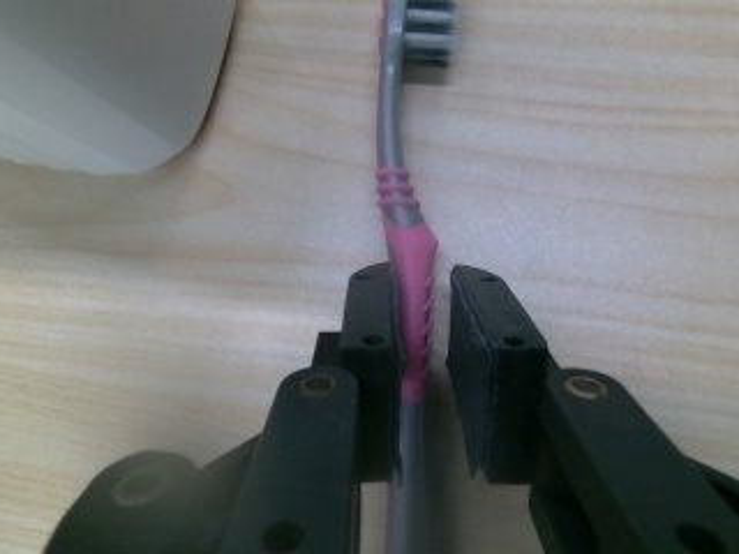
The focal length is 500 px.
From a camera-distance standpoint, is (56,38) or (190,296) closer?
(56,38)

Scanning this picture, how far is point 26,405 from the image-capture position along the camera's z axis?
12.8 cm

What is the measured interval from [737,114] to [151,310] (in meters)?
0.147

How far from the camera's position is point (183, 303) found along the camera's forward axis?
126 millimetres

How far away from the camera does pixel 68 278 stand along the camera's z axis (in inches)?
5.16

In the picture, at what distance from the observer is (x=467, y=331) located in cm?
8.3

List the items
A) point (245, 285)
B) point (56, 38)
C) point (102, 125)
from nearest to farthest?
point (56, 38) < point (102, 125) < point (245, 285)

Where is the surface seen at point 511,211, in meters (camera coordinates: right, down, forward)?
(0.033, -0.015, 0.117)

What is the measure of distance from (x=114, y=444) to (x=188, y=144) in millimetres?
76

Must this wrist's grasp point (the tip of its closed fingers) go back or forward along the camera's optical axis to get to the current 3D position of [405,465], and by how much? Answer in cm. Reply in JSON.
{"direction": "back", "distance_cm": 2.4}

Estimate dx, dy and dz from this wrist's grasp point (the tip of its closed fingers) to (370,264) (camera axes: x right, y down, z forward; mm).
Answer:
(-10, -9, 4)

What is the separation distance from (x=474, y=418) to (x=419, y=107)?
0.078 meters

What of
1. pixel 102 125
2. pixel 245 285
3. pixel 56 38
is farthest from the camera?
pixel 245 285

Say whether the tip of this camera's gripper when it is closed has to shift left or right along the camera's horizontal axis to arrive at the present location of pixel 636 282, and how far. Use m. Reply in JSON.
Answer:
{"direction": "right", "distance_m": 0.049}

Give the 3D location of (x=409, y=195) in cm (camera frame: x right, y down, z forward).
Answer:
(0.9, -1.9, 11.7)

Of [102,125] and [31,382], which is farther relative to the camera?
[31,382]

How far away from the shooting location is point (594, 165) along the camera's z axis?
116 millimetres

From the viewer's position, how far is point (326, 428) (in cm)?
6.2

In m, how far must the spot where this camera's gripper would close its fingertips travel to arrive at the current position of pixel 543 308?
0.029

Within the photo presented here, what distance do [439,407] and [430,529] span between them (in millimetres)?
27

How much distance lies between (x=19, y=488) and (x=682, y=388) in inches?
6.23

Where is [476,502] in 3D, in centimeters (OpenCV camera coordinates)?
(2.4, 5.0, 11.0)

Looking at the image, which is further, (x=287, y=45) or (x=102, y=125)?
(x=287, y=45)

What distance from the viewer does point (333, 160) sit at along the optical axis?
0.411 feet

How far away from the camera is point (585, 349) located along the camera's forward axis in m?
0.111

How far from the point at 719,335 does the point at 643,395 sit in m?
0.021

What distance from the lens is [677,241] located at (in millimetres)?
111
